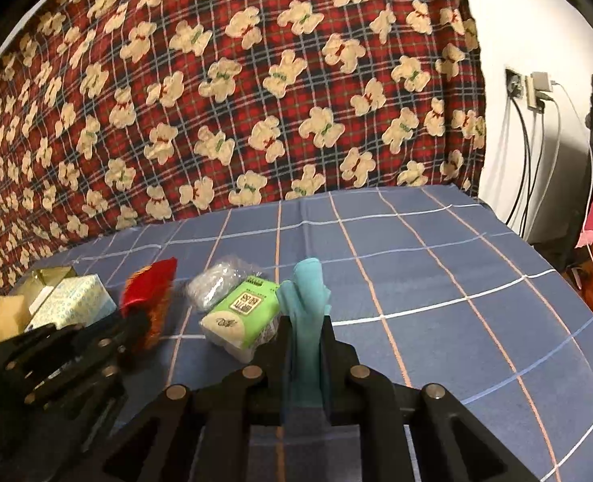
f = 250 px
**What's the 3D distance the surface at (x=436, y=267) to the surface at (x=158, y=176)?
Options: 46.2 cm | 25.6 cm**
46.2 cm

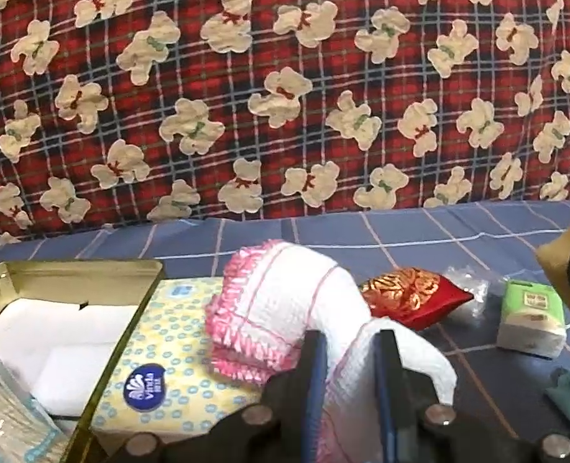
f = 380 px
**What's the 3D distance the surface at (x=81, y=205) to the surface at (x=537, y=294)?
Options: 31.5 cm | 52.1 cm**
52.1 cm

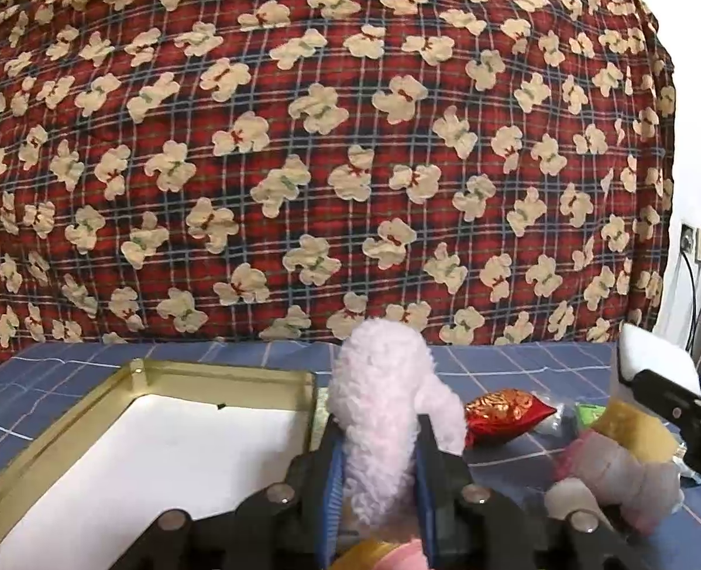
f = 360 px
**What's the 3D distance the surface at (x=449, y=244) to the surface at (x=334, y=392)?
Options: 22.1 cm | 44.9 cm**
44.9 cm

